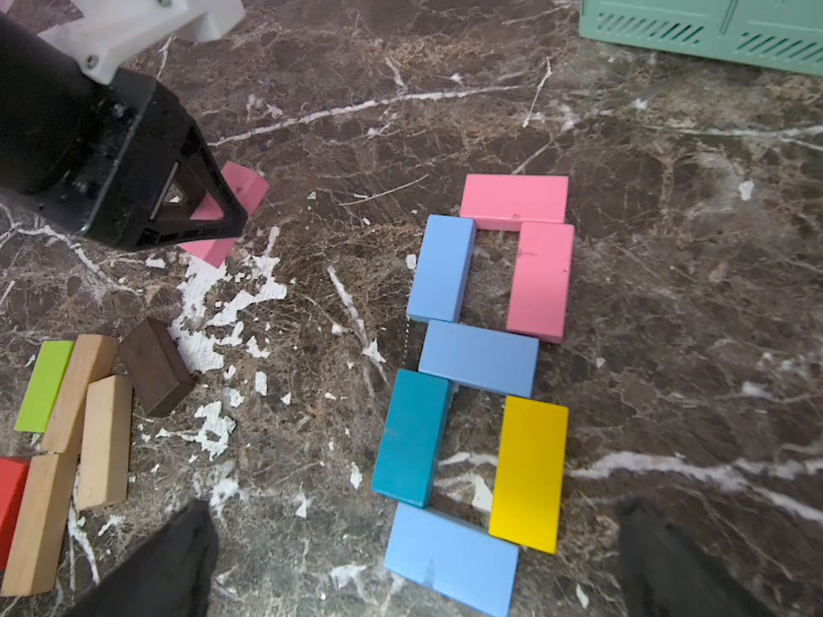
1. Can you estimate how wide the dark brown block at pixel (162, 377) actually is?
33 mm
2. Find the true width of the yellow block at pixel (528, 474).
30 mm
3. What's the span of the bottom light blue block at pixel (441, 552) along its longest direction?
59 mm
4. At what distance from the camera does the bottom light blue block at pixel (441, 552) appear?
205 mm
5. Give me the longest visible dimension of the dark brown block at pixel (162, 377).
62 mm
